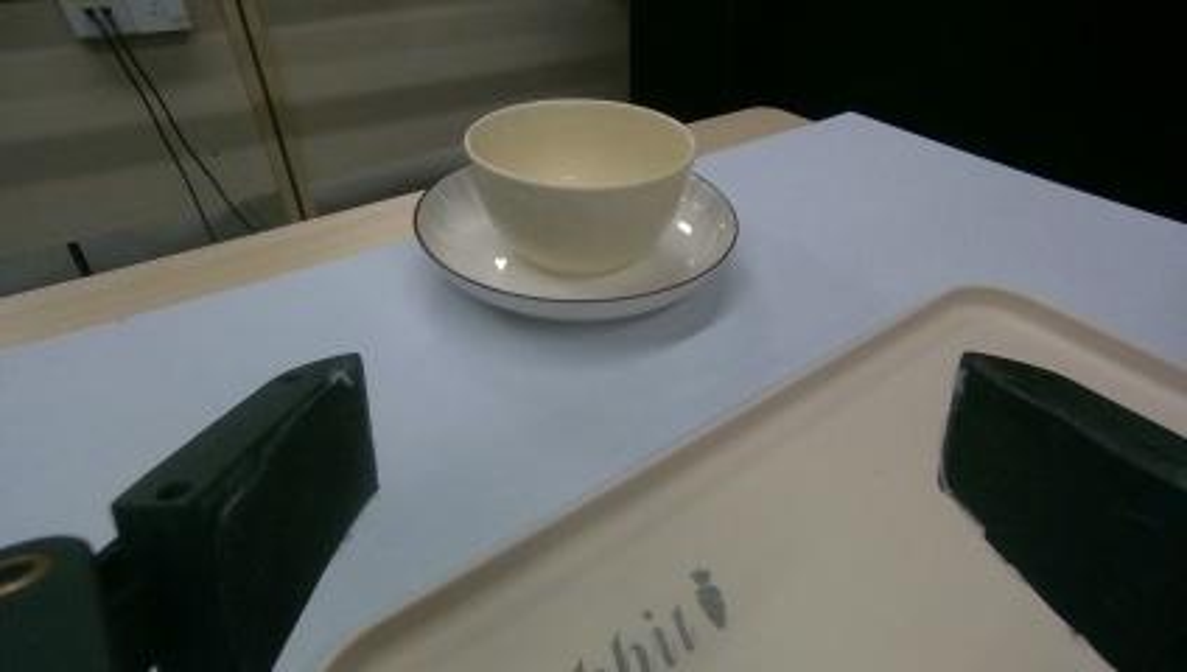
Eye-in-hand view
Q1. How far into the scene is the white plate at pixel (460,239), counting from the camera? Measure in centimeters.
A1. 35.5 cm.

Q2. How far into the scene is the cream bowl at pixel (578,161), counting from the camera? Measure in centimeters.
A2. 37.3 cm.

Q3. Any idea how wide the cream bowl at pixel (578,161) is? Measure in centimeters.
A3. 10.1 cm.

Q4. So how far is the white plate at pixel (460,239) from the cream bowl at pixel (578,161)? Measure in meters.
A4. 0.087 m.

